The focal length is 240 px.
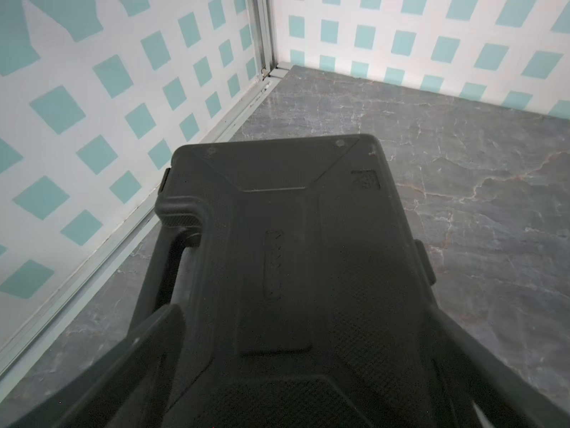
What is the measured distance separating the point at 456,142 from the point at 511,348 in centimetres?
22.9

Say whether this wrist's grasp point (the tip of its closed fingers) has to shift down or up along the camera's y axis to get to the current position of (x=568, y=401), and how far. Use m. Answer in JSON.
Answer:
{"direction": "down", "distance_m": 0.064}

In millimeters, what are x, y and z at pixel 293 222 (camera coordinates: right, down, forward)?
(6, 5, 164)

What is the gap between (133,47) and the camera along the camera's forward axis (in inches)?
10.35

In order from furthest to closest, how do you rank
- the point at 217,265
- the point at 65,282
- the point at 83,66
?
the point at 65,282 > the point at 83,66 > the point at 217,265

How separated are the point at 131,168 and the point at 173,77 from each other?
12.3 cm

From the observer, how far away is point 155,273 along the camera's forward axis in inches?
6.84

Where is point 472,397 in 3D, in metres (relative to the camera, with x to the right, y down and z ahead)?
(0.049, 0.045, 0.061)

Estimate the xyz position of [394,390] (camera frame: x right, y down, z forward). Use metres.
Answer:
(0.049, 0.074, 0.106)

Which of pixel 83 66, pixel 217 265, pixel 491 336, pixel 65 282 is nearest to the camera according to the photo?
pixel 217 265

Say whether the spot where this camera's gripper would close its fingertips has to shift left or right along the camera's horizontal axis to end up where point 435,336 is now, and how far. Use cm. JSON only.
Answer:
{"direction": "right", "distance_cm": 4.7}

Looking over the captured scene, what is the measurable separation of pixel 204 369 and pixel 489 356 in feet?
0.372

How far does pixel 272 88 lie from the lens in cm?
42.2

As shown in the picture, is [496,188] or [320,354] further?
[496,188]

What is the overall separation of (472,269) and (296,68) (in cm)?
40.9

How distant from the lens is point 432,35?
0.329 metres

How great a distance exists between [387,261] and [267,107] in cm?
30.0

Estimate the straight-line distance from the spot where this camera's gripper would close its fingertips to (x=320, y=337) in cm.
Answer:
3.0

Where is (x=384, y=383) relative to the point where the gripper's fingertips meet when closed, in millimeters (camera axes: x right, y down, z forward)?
(41, 24, 12)

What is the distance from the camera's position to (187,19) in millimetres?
306

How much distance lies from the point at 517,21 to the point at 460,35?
0.195 ft

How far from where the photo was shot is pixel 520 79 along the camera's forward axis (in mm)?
314

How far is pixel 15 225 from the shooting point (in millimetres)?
229

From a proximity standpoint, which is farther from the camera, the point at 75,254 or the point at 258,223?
the point at 75,254

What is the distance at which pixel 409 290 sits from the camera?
0.131 meters

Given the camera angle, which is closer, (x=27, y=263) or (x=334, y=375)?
(x=334, y=375)

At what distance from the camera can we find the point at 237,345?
123mm
